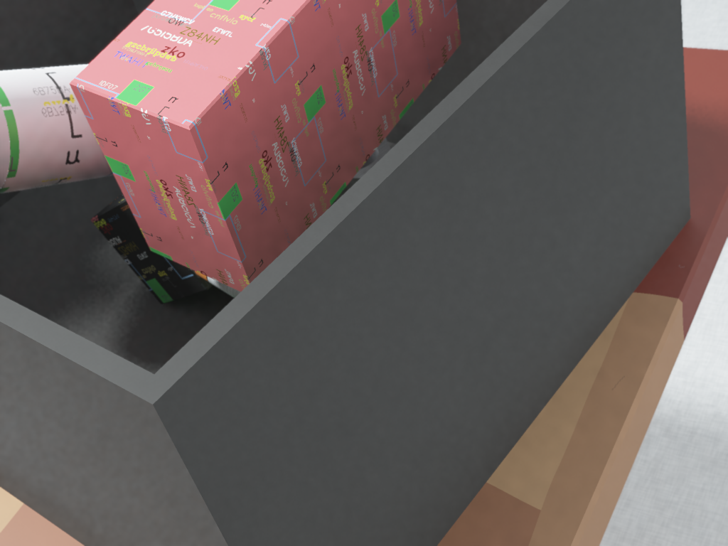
Say which is more distant from the camera: the box near [254, 115] or the spot at pixel [115, 31].
[a] the box near [254, 115]
[b] the spot at pixel [115, 31]

[b]

Say which is more distant from the camera: the spot at pixel [133, 330] or the spot at pixel [38, 445].
[a] the spot at pixel [38, 445]
[b] the spot at pixel [133, 330]

[b]

Say which is more distant from the camera: the spot at pixel [620, 431] or the spot at pixel [35, 79].
[a] the spot at pixel [35, 79]
[b] the spot at pixel [620, 431]

[a]

Estimate the camera's range to the spot at pixel [660, 77].
[a] 77.6 inches
[b] 18.9 inches
[c] 38.3 inches
[d] 157.2 inches

[b]

